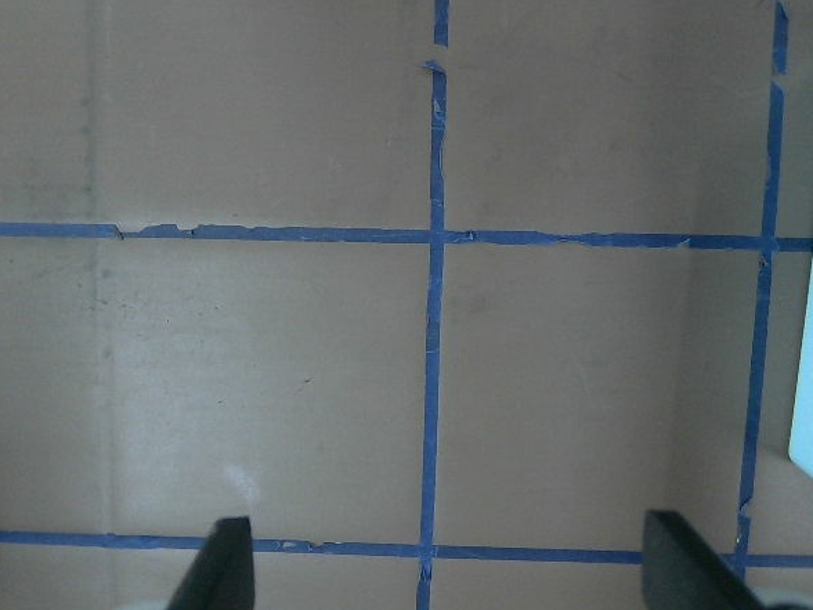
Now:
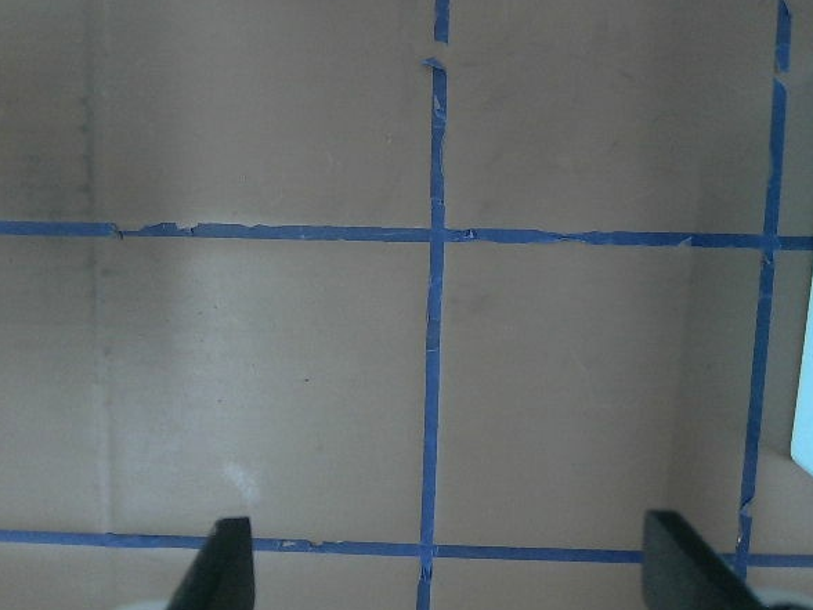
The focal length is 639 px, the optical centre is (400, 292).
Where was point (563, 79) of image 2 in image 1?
[562, 81]
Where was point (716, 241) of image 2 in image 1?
[715, 242]
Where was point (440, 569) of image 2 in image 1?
[440, 570]
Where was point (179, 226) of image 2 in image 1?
[179, 227]
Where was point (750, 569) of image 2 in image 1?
[748, 569]
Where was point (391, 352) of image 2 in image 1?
[391, 353]
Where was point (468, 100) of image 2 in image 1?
[467, 102]
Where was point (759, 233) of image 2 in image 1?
[757, 234]
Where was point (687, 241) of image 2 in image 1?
[686, 242]
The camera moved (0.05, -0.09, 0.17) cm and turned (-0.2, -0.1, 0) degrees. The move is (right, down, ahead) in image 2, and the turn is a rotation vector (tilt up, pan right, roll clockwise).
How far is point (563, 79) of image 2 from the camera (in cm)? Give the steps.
Same point in image 1: (562, 81)
Lens distortion: small
With the camera's turn undone = (562, 81) rotated by (0.2, 0.1, 0) degrees = (563, 78)
Shift in y = 78 - 79 = -1 px, too small to triangulate
Depth by eye ≈ 44.7 cm
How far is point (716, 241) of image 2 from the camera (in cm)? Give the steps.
Same point in image 1: (715, 242)
Lens distortion: small
With the camera's turn undone = (715, 242) rotated by (0.2, 0.1, 0) degrees = (716, 240)
Shift in y = 240 - 241 = -1 px, too small to triangulate
Depth by eye ≈ 45.7 cm
